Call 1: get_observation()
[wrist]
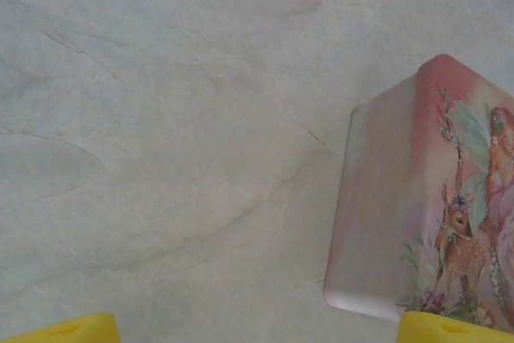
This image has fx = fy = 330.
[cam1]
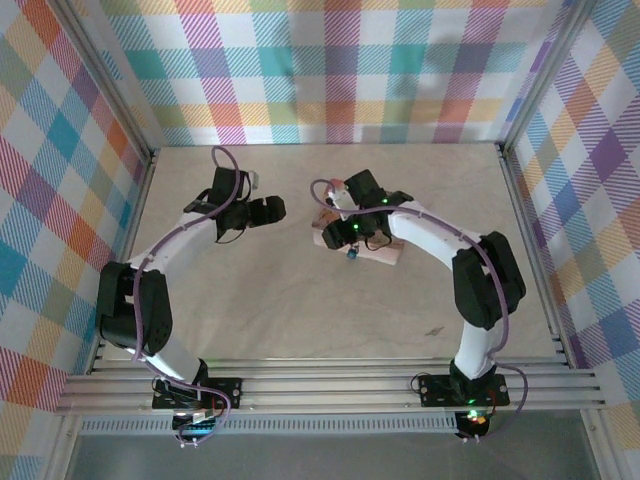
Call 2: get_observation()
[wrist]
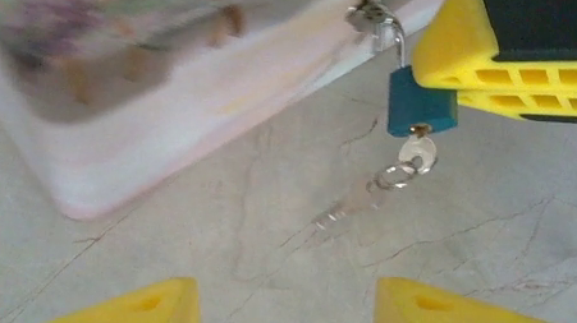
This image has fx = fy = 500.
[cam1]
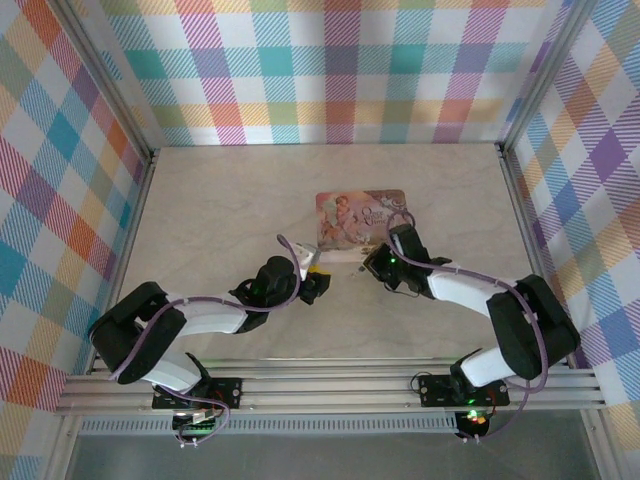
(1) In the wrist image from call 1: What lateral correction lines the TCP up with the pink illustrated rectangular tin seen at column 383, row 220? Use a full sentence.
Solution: The left/right displacement of the pink illustrated rectangular tin seen at column 383, row 220 relative to the tool tip is 0.082m to the right.
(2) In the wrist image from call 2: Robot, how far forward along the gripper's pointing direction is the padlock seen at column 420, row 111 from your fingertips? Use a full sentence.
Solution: In the gripper's forward direction, the gap from the tips to the padlock seen at column 420, row 111 measures 0.088m.
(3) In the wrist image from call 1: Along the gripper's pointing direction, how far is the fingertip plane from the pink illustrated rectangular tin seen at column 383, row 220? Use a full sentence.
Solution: The approach-axis offset between the TCP and the pink illustrated rectangular tin seen at column 383, row 220 is 0.119m.
